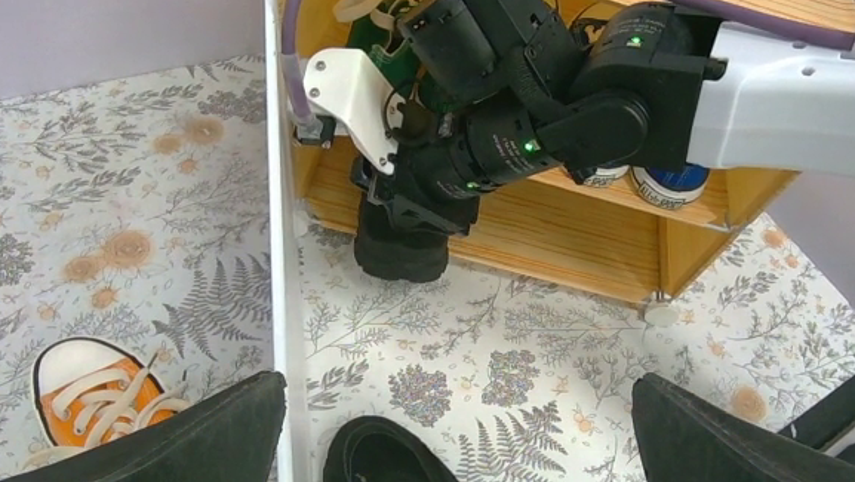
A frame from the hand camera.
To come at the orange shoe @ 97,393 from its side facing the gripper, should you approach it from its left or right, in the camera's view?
Right

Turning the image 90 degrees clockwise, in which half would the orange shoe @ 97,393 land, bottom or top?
Top

